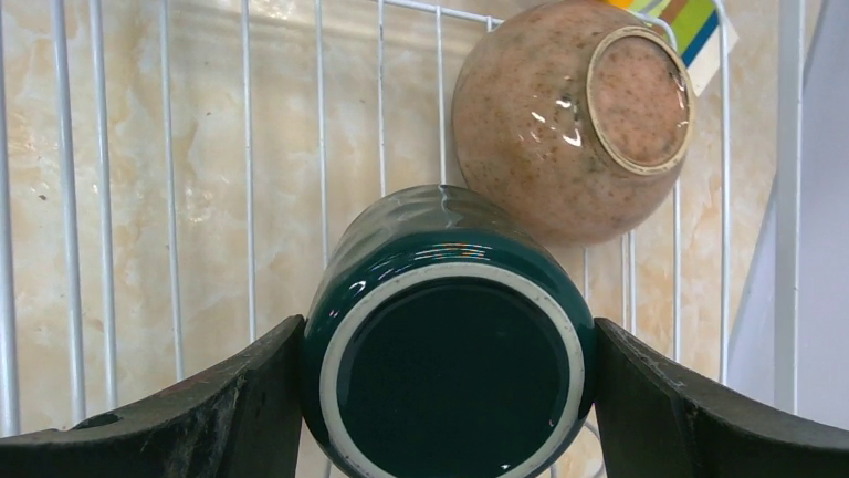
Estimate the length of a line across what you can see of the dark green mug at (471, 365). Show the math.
Physical size ~ 8.1 cm
Edges: (318, 289), (582, 421)
Size in pixels = sqrt((582 - 318)**2 + (421 - 289)**2) = 295 px
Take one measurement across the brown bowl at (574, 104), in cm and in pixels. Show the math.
Physical size ~ 11.5 cm
Edges: (478, 44), (669, 191)
Size in pixels = sqrt((669 - 478)**2 + (191 - 44)**2) = 241 px
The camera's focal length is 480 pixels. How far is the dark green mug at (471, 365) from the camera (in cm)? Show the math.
Distance = focal length * physical size / size in pixels = 480 * 8.1 / 295 = 13.2 cm
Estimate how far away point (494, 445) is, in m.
0.129
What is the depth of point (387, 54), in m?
0.253
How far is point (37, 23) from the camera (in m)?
0.189
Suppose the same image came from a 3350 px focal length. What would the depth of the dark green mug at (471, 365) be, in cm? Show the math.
Distance = focal length * physical size / size in pixels = 3350 * 8.1 / 295 = 92.0 cm
